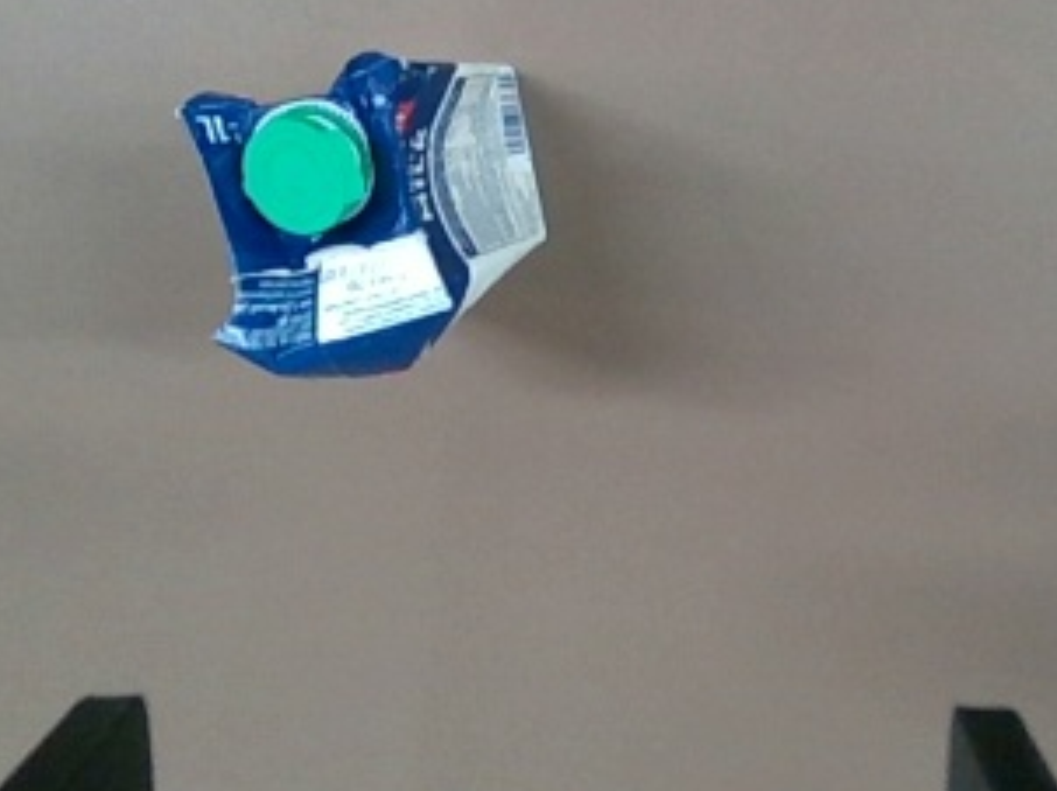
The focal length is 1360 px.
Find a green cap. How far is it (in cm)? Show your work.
Location: (306, 162)
Edges: (308, 99), (308, 236)
Apparent size = 236 - 99 = 137 px
Real size ≈ 3.4 cm
Distance from the camera = focal length × real size / apparent size = 1360 × 3.4 / 137 = 33.8 cm
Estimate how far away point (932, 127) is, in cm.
53.2
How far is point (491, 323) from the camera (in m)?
0.547
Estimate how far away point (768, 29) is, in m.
0.530
